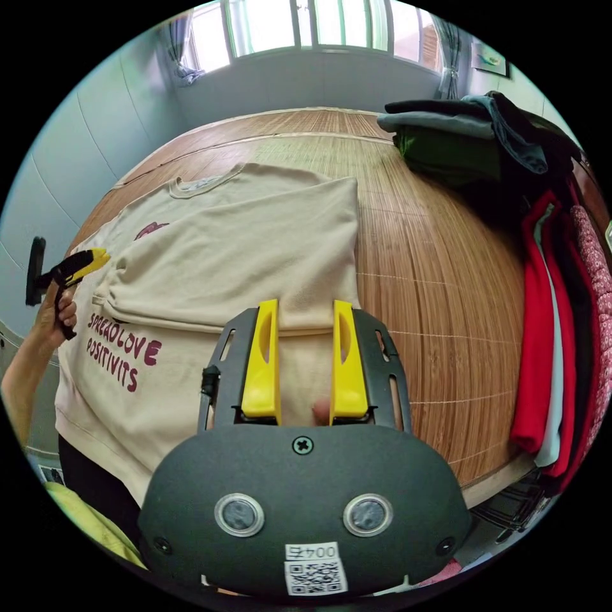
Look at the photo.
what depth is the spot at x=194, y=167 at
318 millimetres.
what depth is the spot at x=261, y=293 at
165 millimetres.
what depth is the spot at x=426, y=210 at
211 millimetres.
